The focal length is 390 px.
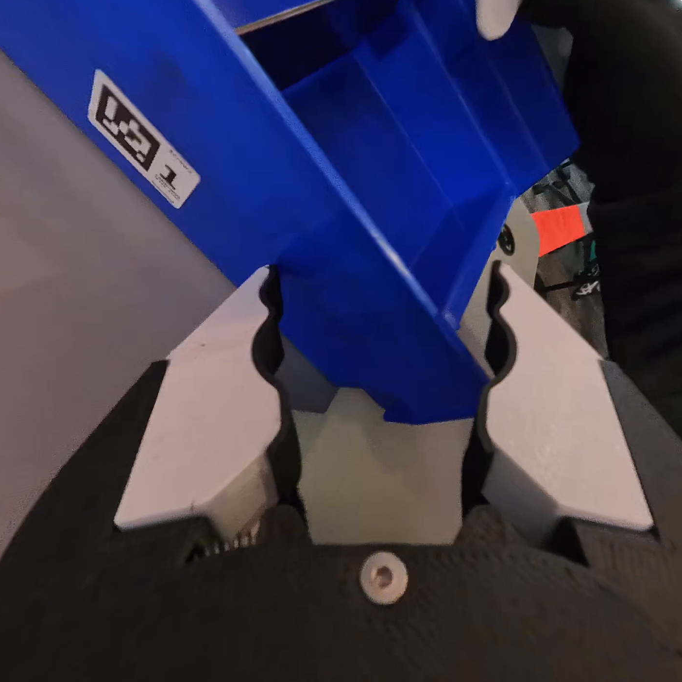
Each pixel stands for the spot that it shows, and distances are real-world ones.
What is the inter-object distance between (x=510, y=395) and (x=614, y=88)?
0.746 feet

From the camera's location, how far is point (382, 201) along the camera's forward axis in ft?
0.802

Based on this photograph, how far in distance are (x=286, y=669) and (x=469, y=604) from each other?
21 mm

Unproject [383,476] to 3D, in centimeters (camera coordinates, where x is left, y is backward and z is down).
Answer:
(-2.6, -22.5, 7.4)

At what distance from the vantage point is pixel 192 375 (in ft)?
0.297

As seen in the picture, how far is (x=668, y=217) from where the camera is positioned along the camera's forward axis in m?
0.225

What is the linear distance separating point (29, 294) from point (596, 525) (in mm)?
170

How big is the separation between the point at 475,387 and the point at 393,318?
1.60 inches

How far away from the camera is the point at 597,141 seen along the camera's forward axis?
0.731 feet

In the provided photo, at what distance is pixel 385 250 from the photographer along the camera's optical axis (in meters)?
0.112

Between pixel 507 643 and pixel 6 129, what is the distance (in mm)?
196

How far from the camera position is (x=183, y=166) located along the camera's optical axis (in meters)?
0.132

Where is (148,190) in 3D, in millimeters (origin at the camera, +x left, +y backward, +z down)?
(73, -156, -59)

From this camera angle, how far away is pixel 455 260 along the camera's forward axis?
21.8cm

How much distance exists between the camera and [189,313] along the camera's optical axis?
0.173 meters

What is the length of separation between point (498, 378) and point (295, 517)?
5.0 cm

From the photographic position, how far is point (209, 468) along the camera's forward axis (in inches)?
2.82

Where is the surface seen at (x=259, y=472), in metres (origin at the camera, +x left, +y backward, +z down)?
(0.013, -0.071, 0.022)
